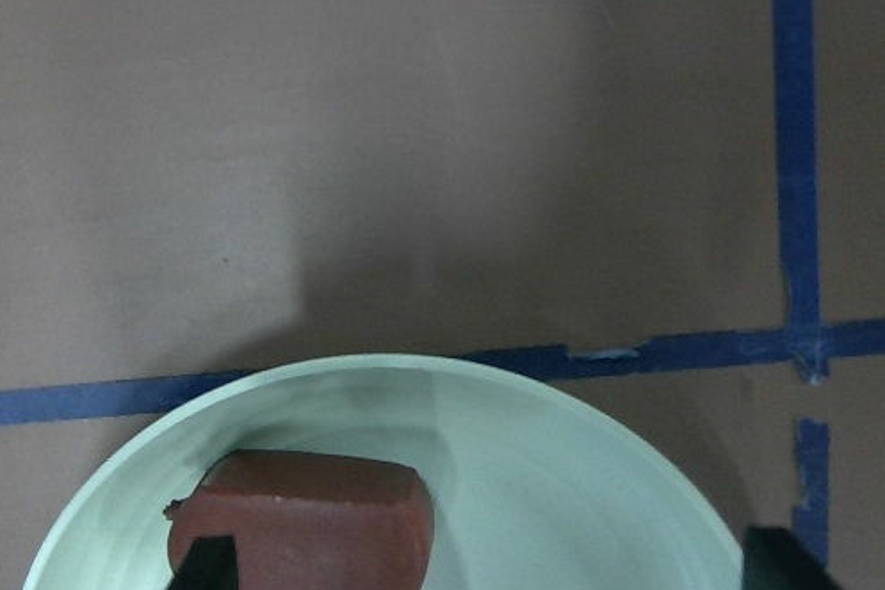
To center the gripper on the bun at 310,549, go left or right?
left
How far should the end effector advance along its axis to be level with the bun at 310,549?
roughly 1.0 inches
